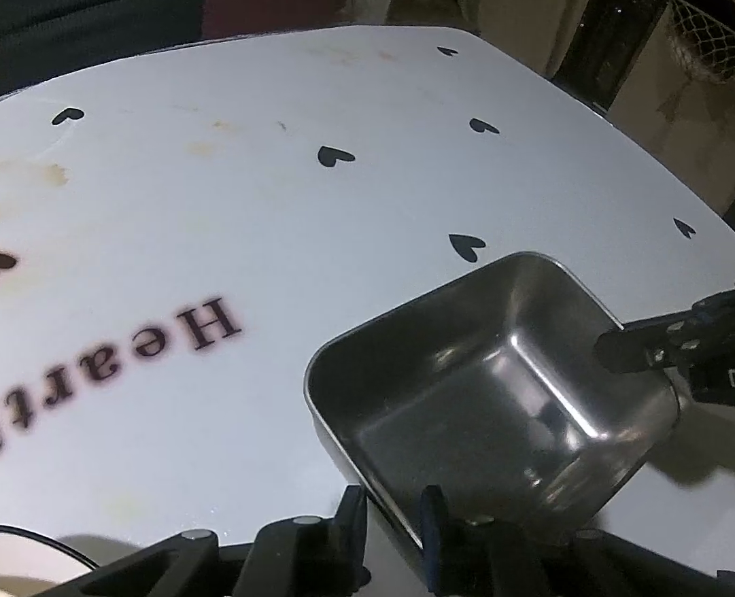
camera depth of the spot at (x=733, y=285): 0.381 meters
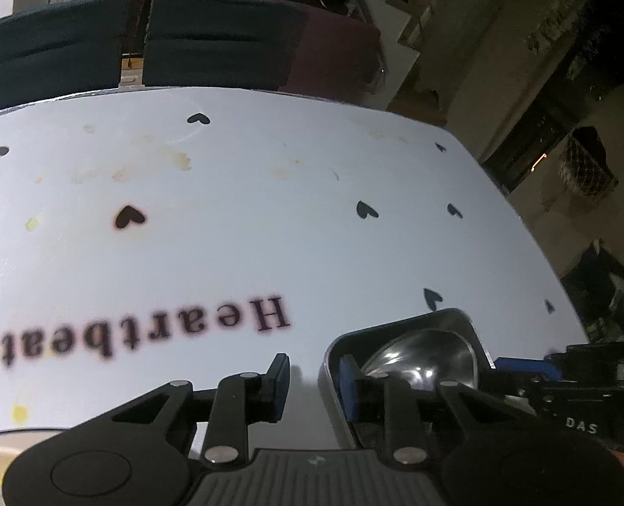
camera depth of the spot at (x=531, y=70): 1.773 meters
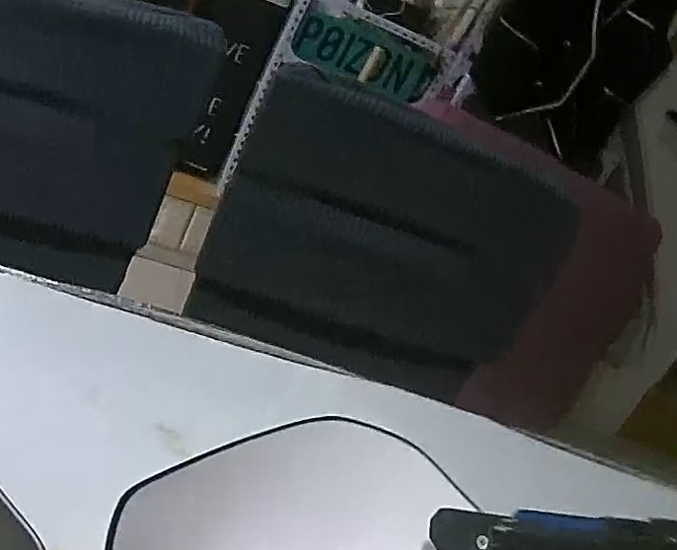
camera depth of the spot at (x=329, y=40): 1.841 meters
